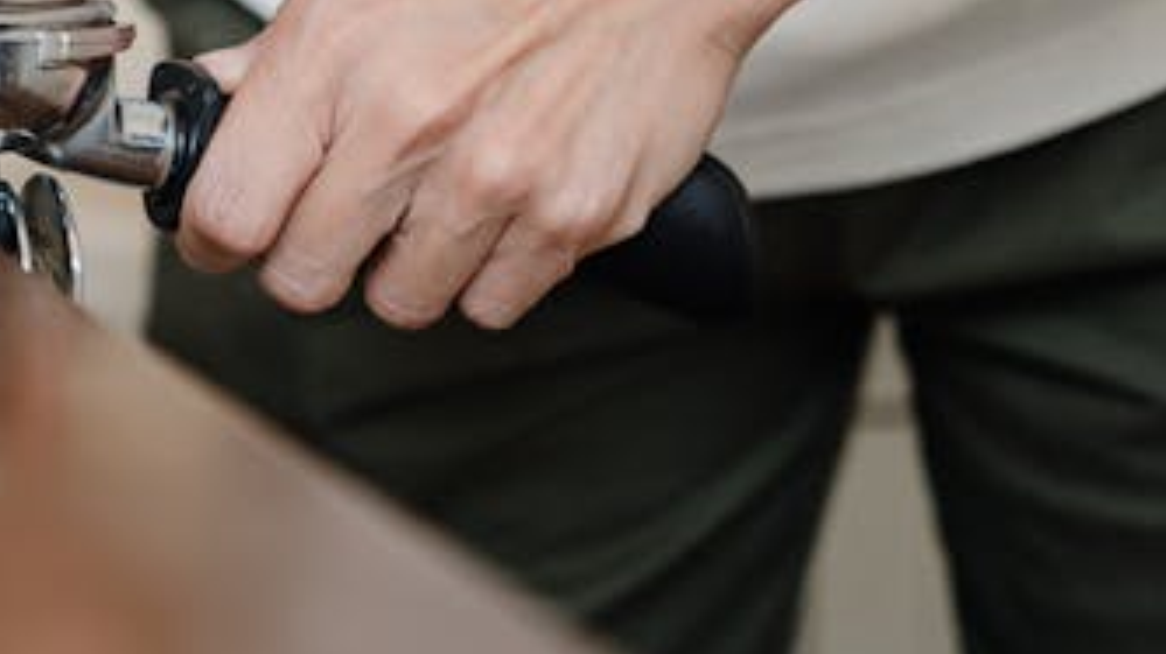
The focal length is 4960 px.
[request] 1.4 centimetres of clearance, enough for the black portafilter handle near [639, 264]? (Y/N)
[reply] N
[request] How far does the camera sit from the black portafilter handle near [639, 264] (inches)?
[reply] 41 inches
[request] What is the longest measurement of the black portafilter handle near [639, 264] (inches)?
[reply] 5 inches
